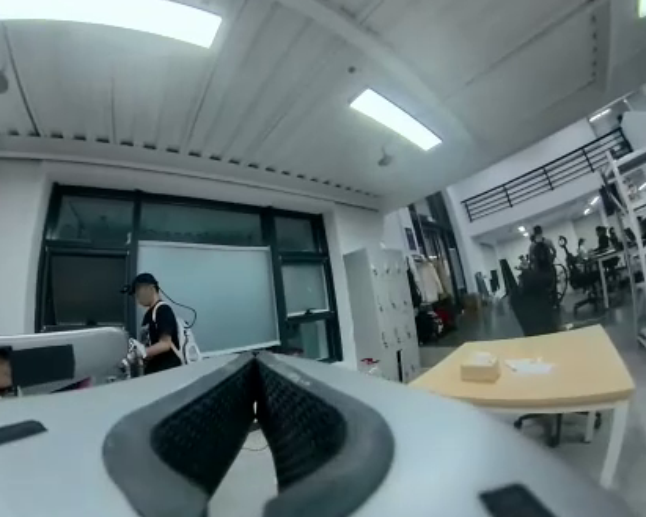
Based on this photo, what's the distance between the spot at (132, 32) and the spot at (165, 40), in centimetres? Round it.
21
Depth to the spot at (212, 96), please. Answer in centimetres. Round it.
144
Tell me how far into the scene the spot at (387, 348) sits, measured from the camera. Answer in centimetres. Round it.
292
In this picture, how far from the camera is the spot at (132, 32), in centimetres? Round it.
73
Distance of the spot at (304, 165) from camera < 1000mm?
nope
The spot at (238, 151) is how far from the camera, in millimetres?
2198
